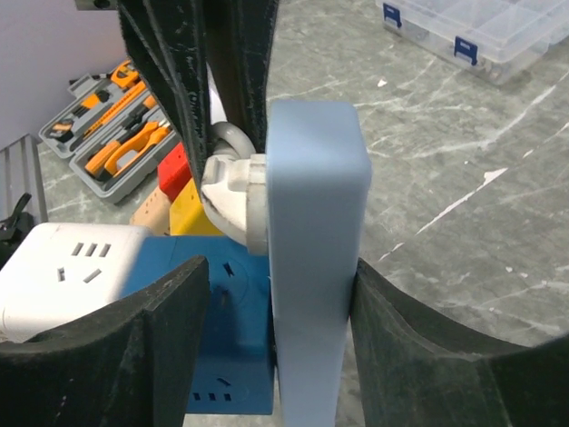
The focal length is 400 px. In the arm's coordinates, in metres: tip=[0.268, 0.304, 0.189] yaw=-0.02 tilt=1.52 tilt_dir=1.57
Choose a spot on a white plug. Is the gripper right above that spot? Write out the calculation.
White plug: at (61, 279)
Spot straight below the gripper: (357, 384)
Error right in the image ≈ -0.091 m
Error up in the image ≈ 0.002 m
Image right, in the arm's axes = (cos(yaw), sin(yaw)) = (cos(-0.02), sin(-0.02)) = (1.000, -0.020)
Image up, in the arm's axes = (-sin(yaw), cos(yaw)) = (0.020, 1.000)
Move = error right * image right + error up * image up = -0.091 * (1.000, -0.020) + 0.002 * (0.020, 1.000) = (-0.091, 0.004) m
Target = tip + move = (0.268, 0.304) + (-0.091, 0.004) = (0.177, 0.308) m
Length of the move = sqrt((-0.091)^2 + 0.004^2) = 0.091 m
Lined up (within 0.02 m)? 0.091 >= 0.02, so no
